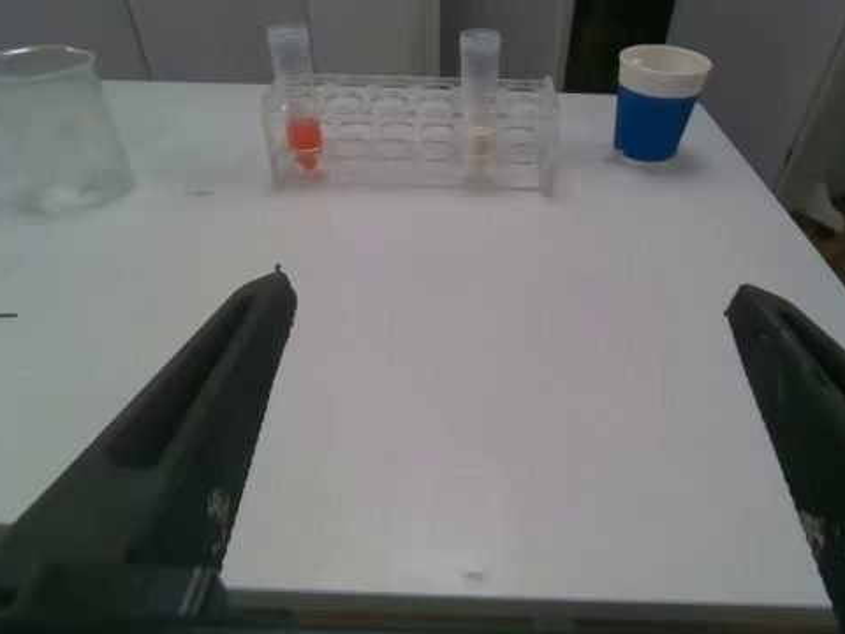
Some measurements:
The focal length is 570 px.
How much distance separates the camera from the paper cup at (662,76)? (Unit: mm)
470mm.
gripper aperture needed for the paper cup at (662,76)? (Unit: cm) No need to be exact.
6cm.
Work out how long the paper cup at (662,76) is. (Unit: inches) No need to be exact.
4in.
